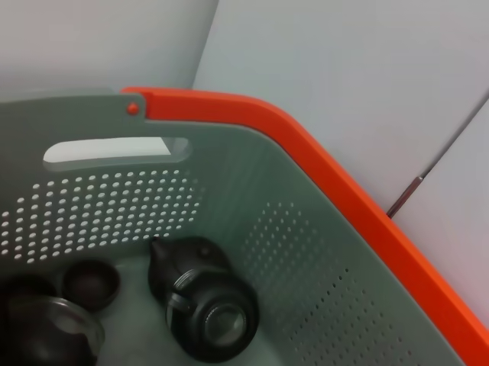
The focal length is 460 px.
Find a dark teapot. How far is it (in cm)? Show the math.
Location: (202, 309)
Endpoints: (166, 311), (239, 277)
Size in pixels = sqrt((239 - 166)^2 + (311 - 277)^2) = 81 px
Actual size ≈ 6.7 cm
Depth = focal length * actual size / size in pixels = 460 * 6.7 / 81 = 38.0 cm
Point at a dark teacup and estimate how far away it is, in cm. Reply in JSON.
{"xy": [89, 284], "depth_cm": 39.9}
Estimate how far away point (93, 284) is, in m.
0.400
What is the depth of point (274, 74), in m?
0.495
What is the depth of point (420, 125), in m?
0.338
